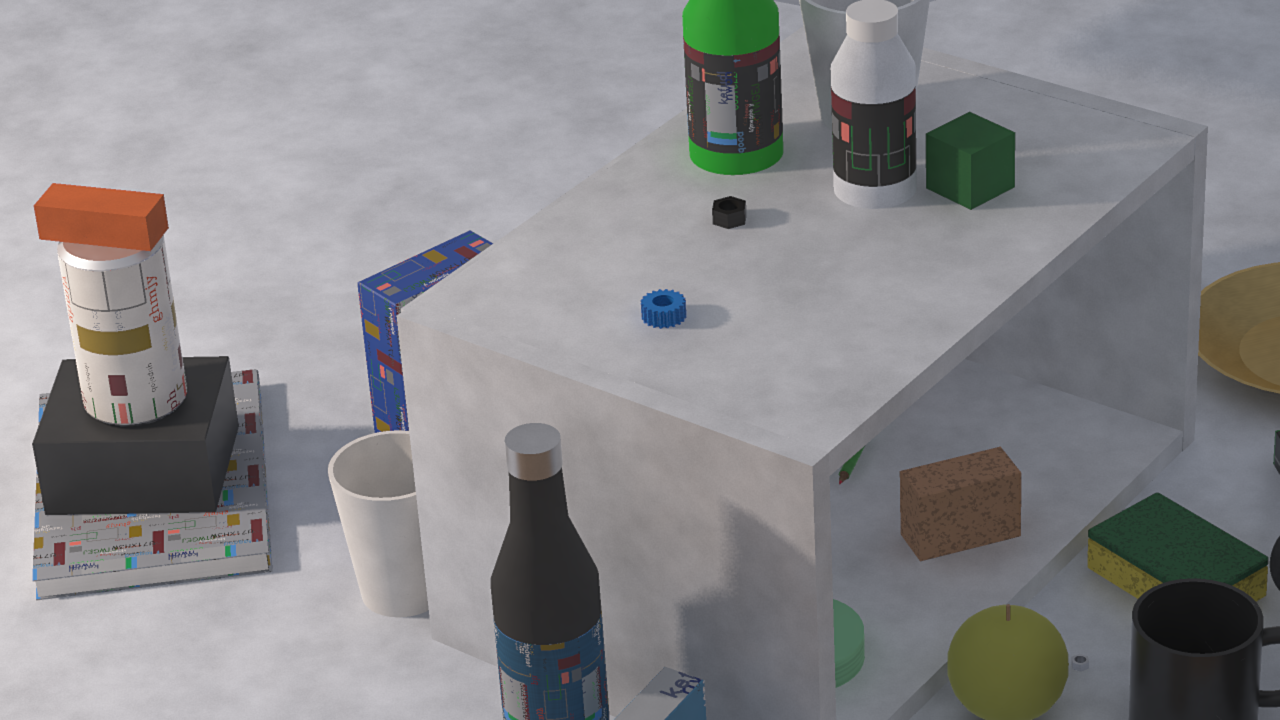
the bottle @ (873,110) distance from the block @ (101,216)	0.5 meters.
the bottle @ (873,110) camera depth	1.9 meters.
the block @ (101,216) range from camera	2.0 meters.
